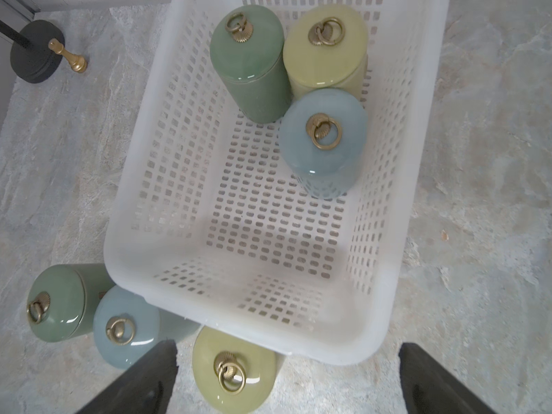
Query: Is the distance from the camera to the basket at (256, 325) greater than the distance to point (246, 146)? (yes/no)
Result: No
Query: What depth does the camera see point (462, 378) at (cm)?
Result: Around 22.4 centimeters.
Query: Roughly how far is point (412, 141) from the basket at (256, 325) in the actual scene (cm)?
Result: Close to 18.3 centimeters.
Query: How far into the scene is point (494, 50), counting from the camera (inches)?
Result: It's roughly 10.6 inches from the lens.
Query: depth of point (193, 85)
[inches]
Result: Point (193, 85) sits about 11.6 inches away.
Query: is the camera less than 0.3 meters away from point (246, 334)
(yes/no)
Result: Yes
